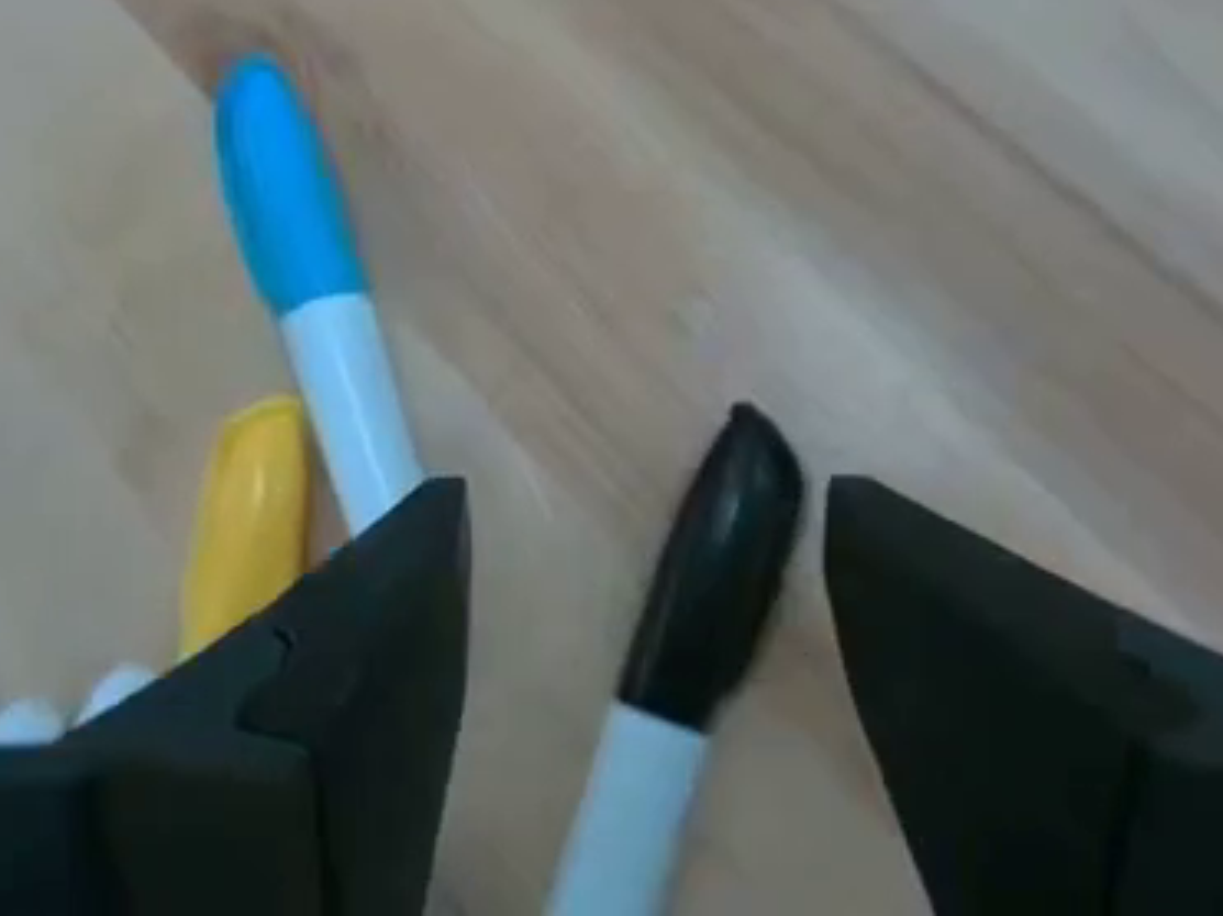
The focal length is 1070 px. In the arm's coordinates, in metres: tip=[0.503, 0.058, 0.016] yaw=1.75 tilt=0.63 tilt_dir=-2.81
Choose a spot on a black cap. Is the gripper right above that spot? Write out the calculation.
Black cap: pixel (733, 525)
Spot straight below the gripper: (650, 531)
Gap right in the picture ≈ 0.009 m
Gap up in the picture ≈ 0.000 m
Picture right, in the arm's axes = (cos(yaw), sin(yaw)) = (cos(1.75), sin(1.75)) = (-0.178, 0.984)
Picture up, in the arm's axes = (-sin(yaw), cos(yaw)) = (-0.984, -0.178)
Move = gap right × picture right + gap up × picture up = 0.009 × (-0.178, 0.984) + 0.000 × (-0.984, -0.178) = (-0.002, 0.009) m
Goal = tip + move = (0.503, 0.058) + (-0.002, 0.009) = (0.501, 0.067) m
Length of the move = √((-0.002)² + 0.009²) = 0.009 m
Lined up (within 0.02 m)? 0.009 < 0.02, so yes
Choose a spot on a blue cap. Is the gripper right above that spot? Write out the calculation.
Blue cap: pixel (288, 212)
Spot straight below the gripper: (650, 531)
Gap right in the picture ≈ -0.047 m
Gap up in the picture ≈ 0.041 m
Picture right, in the arm's axes = (cos(yaw), sin(yaw)) = (cos(1.75), sin(1.75)) = (-0.178, 0.984)
Picture up, in the arm's axes = (-sin(yaw), cos(yaw)) = (-0.984, -0.178)
Move = gap right × picture right + gap up × picture up = -0.047 × (-0.178, 0.984) + 0.041 × (-0.984, -0.178) = (-0.032, -0.054) m
Goal = tip + move = (0.503, 0.058) + (-0.032, -0.054) = (0.471, 0.004) m
Length of the move = √((-0.032)² + (-0.054)²) = 0.063 m
Lined up (within 0.02 m)? 0.063 ≥ 0.02, so no
